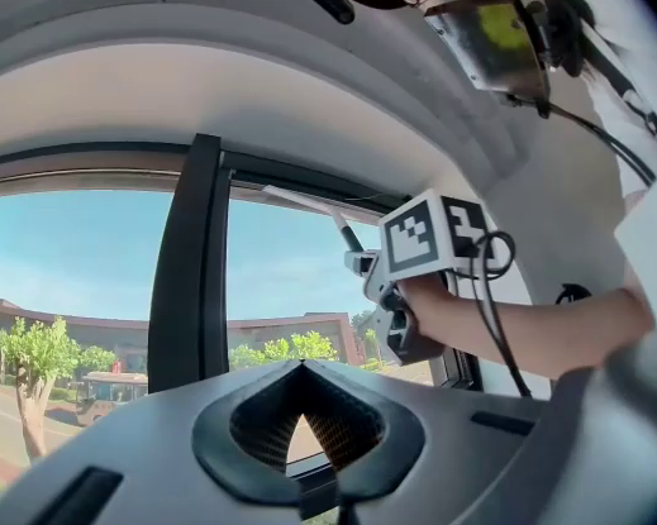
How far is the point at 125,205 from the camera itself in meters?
0.356

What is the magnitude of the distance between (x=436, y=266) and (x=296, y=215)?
599 millimetres

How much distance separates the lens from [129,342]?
0.901 ft

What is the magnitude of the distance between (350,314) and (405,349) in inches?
19.03

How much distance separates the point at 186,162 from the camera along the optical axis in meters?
0.353

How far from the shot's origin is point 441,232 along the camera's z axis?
0.430 ft

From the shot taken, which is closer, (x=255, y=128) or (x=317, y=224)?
(x=255, y=128)

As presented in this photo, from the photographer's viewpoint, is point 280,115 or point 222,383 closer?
point 222,383

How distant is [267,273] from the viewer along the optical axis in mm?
552

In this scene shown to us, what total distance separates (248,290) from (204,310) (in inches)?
9.41

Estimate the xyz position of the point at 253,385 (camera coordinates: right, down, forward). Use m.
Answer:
(-0.031, 0.054, 0.069)

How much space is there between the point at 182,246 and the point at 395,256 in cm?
33.2

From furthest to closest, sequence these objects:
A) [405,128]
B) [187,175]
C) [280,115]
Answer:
[405,128]
[280,115]
[187,175]

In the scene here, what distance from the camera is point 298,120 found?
0.485m

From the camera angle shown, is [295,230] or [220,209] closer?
[220,209]

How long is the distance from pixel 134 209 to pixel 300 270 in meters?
0.547

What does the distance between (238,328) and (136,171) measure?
562 mm

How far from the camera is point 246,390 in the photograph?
0.212 ft

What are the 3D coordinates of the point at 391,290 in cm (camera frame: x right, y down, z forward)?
(6.2, 2.7, 18.4)

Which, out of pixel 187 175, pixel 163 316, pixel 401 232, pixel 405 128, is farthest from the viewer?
pixel 405 128

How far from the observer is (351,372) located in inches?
3.48

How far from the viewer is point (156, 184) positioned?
0.411 meters

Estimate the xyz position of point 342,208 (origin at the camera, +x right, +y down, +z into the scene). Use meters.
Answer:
(0.052, -0.197, 0.682)
